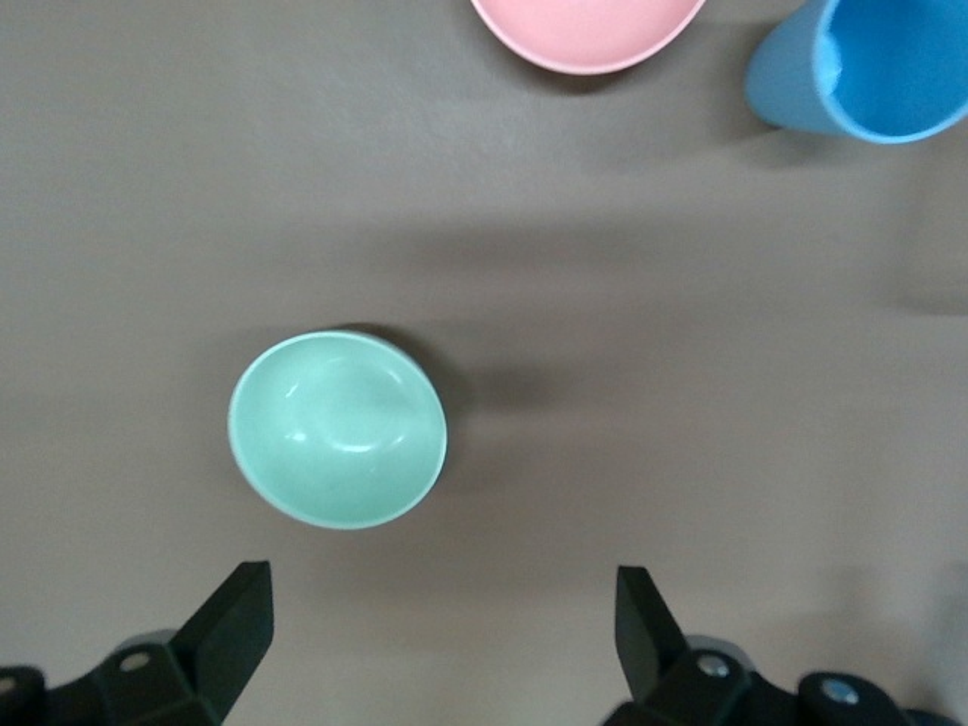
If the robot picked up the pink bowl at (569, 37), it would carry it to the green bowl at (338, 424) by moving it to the left in the frame.
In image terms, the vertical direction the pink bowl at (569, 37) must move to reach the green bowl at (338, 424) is down.
